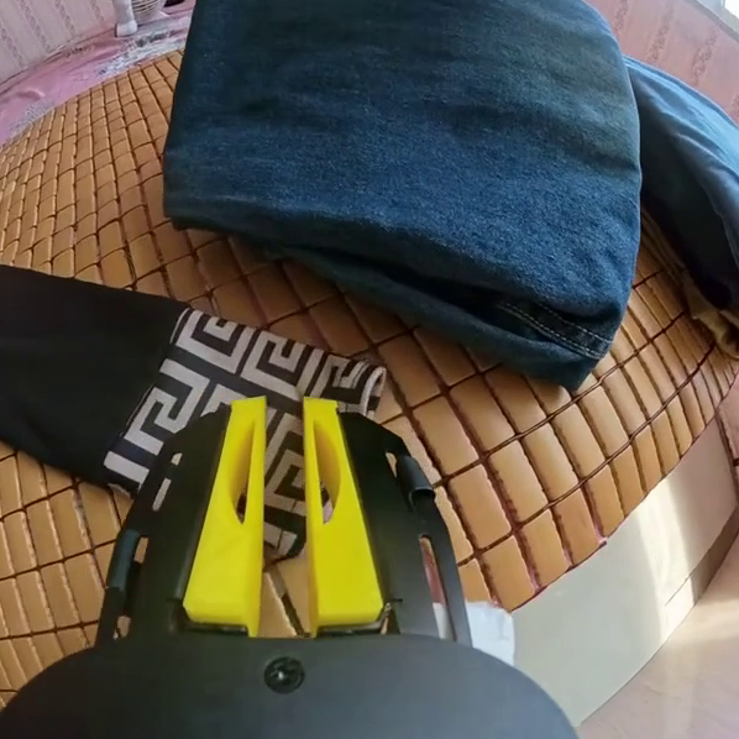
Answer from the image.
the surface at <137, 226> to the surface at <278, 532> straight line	224 mm
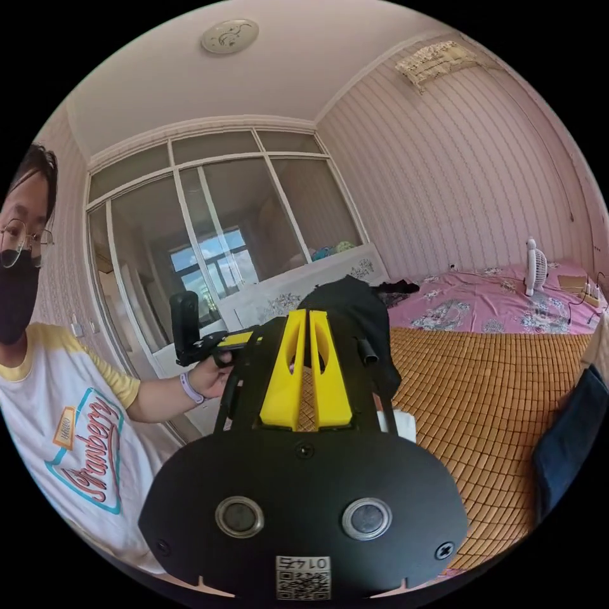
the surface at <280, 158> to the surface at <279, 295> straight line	1697 mm
